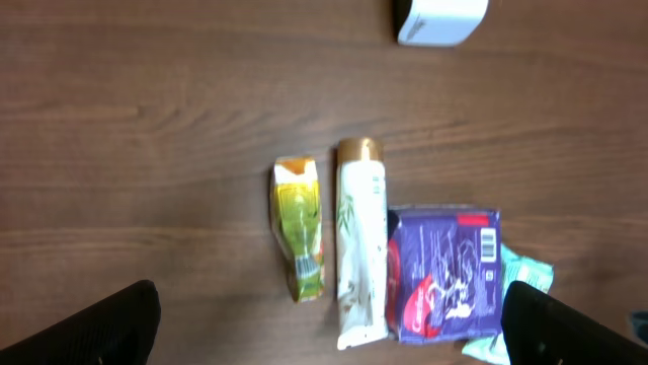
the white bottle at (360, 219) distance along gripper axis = 7.9 inches.
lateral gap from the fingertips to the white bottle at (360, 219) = 1.4 inches to the right.
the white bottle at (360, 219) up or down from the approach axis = Down.
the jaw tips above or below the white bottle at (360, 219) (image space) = Below.
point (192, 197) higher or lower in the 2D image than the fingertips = Higher.
